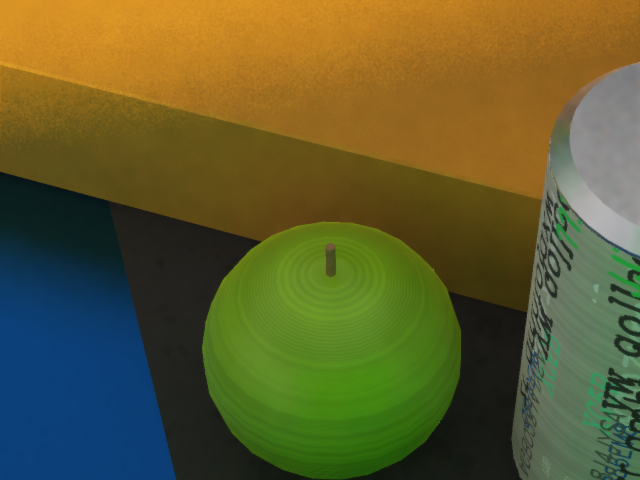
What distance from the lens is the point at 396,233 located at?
0.476 meters

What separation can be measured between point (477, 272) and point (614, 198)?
0.432 ft

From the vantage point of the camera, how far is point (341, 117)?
466 millimetres

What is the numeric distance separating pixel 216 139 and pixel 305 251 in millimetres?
71

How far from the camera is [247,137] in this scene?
46.8cm

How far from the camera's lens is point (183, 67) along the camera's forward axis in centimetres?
48.1

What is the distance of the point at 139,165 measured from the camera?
49.5cm

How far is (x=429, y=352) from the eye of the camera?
41.0 cm

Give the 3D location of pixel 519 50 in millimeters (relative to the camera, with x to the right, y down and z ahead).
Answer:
(60, -57, 483)

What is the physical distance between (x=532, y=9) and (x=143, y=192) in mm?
133

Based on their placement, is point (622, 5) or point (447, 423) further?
point (622, 5)

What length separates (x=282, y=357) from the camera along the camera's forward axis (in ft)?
1.322

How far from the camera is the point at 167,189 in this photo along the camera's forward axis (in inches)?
19.65

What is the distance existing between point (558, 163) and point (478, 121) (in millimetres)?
108

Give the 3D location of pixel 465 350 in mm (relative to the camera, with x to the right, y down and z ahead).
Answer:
(43, 32, 474)

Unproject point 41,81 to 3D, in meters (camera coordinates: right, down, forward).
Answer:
(-0.083, -0.047, 0.483)

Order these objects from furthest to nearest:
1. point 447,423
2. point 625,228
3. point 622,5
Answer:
point 622,5, point 447,423, point 625,228

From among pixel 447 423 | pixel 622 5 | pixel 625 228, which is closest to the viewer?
pixel 625 228

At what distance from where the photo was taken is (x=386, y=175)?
1.507 ft

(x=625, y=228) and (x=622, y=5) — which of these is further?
(x=622, y=5)

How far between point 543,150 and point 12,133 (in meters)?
0.167

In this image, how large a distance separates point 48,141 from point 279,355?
13.8 centimetres

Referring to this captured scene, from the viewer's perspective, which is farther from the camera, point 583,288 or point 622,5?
point 622,5
